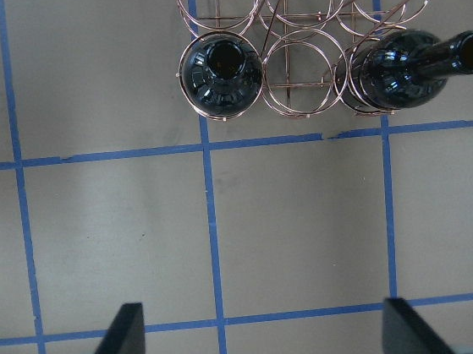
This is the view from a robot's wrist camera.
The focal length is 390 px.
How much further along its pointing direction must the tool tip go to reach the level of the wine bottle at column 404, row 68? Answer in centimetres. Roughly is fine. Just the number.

19

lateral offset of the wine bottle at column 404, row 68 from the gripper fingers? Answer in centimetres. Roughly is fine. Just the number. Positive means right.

14

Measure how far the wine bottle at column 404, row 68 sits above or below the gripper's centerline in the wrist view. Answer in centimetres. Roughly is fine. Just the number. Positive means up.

12

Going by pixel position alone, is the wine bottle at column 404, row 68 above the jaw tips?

yes

